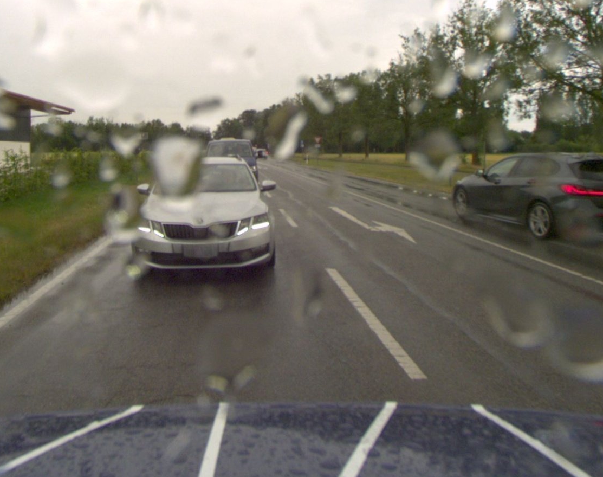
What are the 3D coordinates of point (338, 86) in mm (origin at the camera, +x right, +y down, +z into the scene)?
(5361, -23784, 76246)

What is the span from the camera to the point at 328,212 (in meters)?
12.6

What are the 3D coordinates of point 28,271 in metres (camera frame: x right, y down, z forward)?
(-3.61, 0.45, 6.18)

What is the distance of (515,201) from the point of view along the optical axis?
9.23 metres

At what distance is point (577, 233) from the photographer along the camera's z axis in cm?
776

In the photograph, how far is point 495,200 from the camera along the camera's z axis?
394 inches

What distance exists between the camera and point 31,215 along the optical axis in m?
14.2

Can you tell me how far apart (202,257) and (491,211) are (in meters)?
6.56

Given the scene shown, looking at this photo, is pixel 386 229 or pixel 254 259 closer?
pixel 254 259

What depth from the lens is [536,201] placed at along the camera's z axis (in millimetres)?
8509

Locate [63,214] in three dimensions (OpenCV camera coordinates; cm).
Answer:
(-694, -66, 1346)

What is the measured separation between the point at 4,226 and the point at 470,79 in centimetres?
3119

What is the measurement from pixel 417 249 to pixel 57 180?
17.6 m

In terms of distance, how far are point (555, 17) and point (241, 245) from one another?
28076mm

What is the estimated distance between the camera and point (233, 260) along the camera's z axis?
5.65m

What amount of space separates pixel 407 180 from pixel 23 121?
4605cm

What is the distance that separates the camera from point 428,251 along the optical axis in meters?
8.23

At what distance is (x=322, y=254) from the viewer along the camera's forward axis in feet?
25.8

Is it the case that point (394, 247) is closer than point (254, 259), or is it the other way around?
point (254, 259)

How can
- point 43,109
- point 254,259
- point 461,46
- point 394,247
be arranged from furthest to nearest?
point 43,109, point 461,46, point 394,247, point 254,259

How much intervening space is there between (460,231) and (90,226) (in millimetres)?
7234

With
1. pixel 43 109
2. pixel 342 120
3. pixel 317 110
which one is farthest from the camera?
pixel 317 110

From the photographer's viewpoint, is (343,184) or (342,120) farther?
(342,120)
